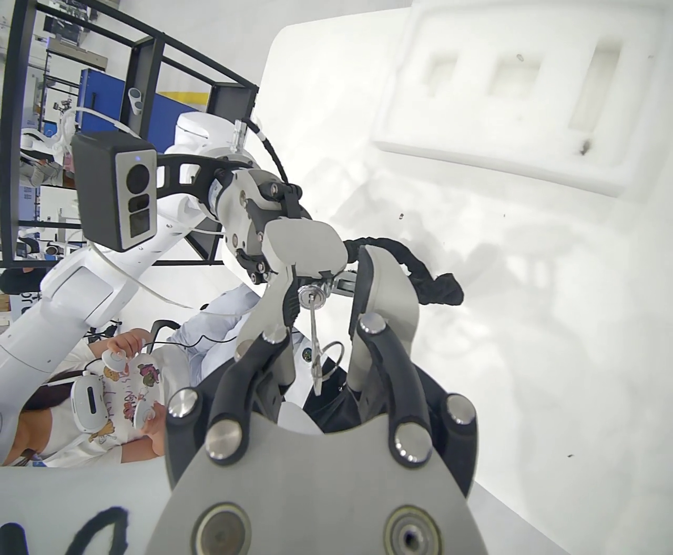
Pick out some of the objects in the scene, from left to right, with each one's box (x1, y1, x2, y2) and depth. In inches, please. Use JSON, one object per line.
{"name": "white VR headset", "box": [47, 371, 109, 434], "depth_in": 23.8}
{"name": "blue panel", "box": [78, 69, 196, 153], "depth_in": 52.2}
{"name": "white foam tray", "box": [372, 0, 673, 196], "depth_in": 9.3}

